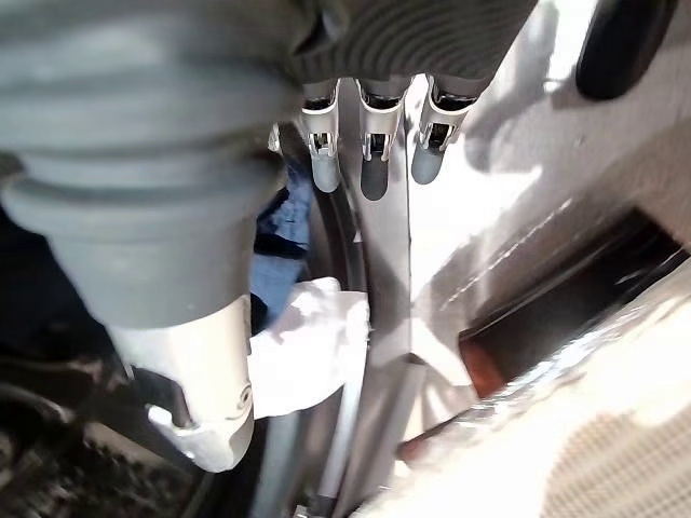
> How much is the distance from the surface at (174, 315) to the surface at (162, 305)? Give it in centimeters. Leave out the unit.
0.3
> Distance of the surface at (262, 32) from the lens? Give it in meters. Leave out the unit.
0.046
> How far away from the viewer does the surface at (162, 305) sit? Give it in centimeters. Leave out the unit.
6.7
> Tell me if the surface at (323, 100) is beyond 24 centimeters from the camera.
no
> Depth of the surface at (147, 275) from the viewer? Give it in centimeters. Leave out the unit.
6.2
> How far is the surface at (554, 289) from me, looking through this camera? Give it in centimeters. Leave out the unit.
58.3
